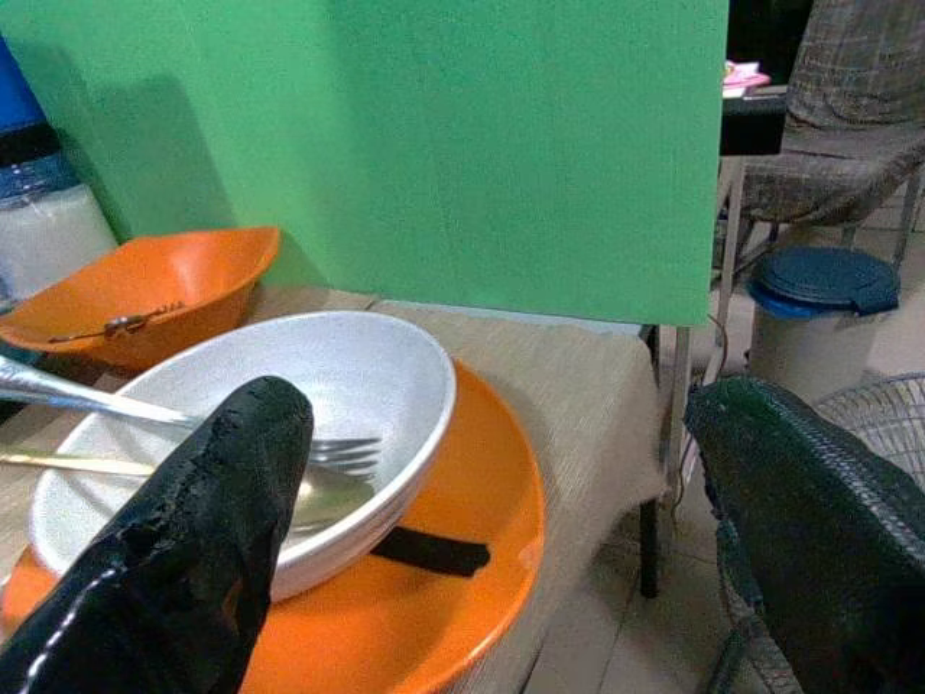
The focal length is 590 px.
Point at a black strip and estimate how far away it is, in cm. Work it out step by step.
Pixel: (427, 550)
Edge pixels: (427, 572), (434, 535)
Size in the image = √((434 - 427)² + (572 - 535)²) = 38 px
Real size ≈ 1.5 cm
Distance from the camera = focal length · real size / size in the image = 590 · 1.5 / 38 = 23.3 cm
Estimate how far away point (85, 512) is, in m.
0.225
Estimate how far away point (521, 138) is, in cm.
34.5
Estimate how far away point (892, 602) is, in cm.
6.0
